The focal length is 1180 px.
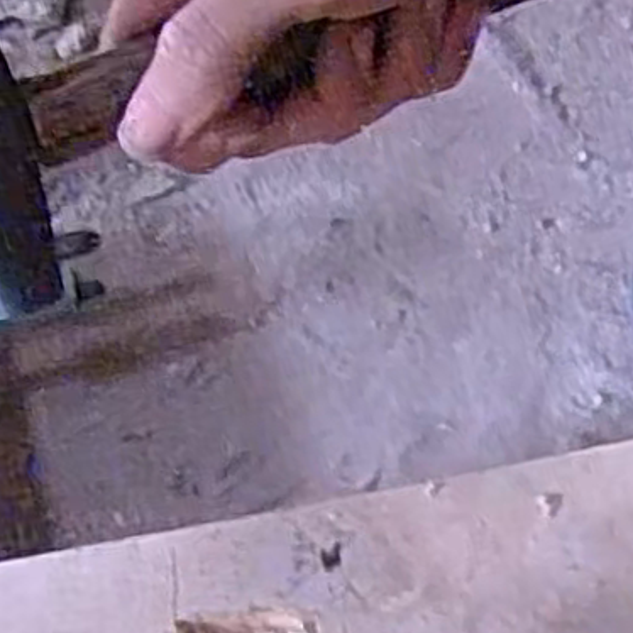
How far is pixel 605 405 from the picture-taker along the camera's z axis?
0.593m

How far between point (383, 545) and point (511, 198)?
0.835 feet

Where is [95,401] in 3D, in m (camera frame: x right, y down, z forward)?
(-0.112, 0.043, 0.607)

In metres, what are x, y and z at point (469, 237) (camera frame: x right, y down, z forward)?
(0.082, -0.042, 0.631)

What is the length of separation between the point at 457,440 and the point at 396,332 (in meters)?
0.064

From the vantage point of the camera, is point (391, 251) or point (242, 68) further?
point (391, 251)

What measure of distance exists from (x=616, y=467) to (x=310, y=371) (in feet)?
0.652

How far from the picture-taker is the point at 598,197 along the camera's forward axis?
24.90 inches

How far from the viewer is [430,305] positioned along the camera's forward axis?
2.023ft

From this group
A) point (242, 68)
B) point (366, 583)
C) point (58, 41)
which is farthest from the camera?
point (58, 41)

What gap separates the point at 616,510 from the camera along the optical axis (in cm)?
44.8

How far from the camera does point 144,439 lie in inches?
23.63

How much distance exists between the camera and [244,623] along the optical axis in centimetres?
44.3

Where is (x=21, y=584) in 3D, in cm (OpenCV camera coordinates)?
(-11.0, 10.0, 44.8)

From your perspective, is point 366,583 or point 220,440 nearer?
point 366,583

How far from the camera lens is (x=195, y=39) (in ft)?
0.863

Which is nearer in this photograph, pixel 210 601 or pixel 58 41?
pixel 210 601

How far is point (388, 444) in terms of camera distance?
23.40 inches

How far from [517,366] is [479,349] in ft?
0.068

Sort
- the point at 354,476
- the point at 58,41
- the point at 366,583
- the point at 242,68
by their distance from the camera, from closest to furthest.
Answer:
the point at 242,68 → the point at 366,583 → the point at 354,476 → the point at 58,41

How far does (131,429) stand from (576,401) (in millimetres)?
225

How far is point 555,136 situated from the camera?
64.6 centimetres

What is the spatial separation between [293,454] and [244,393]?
41 mm
